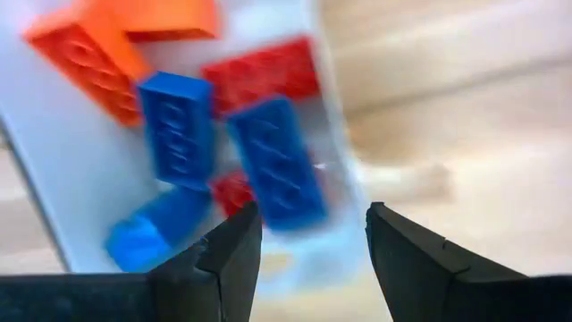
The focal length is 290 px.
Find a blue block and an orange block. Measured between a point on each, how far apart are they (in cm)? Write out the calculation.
Blue block: pixel (173, 94), depth ≈ 14.4 cm
Orange block: pixel (76, 35), depth ≈ 13.3 cm
Offset in the image plane ≈ 4.9 cm
Depth offset = 14.4 − 13.3 = 1.1 cm
Total distance = √(offset in the image plane² + depth offset²) = √(4.9² + 1.1²) = 5.0 cm
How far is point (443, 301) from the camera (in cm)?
6.1
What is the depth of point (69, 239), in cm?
13.2
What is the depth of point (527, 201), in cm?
18.6
